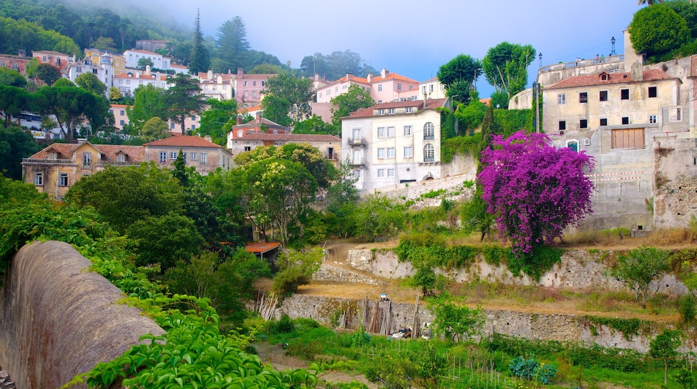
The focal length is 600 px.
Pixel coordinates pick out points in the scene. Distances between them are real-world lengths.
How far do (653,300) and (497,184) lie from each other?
9209 mm

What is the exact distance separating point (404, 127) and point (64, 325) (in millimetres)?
48301

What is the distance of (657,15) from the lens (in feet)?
163

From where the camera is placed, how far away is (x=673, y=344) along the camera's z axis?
2305 cm

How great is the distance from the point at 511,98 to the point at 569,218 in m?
24.1

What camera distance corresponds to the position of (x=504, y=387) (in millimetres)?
19594

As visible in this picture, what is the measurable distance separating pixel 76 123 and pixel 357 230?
52.0 m

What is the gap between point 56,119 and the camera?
3083 inches

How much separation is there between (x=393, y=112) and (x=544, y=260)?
26068mm

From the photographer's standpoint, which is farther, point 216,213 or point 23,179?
point 23,179

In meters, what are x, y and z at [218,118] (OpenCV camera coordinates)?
(-16.27, -9.55, 75.19)

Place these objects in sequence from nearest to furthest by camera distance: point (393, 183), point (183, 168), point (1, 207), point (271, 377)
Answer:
point (271, 377) → point (1, 207) → point (183, 168) → point (393, 183)

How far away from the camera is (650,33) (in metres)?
49.2

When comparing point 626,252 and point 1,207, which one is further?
point 626,252

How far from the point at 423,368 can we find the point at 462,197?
23.3 metres

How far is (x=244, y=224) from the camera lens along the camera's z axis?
4509 centimetres

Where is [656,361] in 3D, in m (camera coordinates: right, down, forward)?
(12.17, 6.58, 23.67)

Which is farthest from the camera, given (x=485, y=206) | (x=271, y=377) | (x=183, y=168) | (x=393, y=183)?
(x=393, y=183)

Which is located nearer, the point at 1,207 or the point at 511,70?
the point at 1,207

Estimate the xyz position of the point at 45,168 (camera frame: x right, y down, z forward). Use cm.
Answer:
(-2571, -225, 5091)

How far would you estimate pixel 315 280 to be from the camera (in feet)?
125

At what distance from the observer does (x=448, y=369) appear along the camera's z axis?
21.3 metres

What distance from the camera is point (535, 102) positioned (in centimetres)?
4856
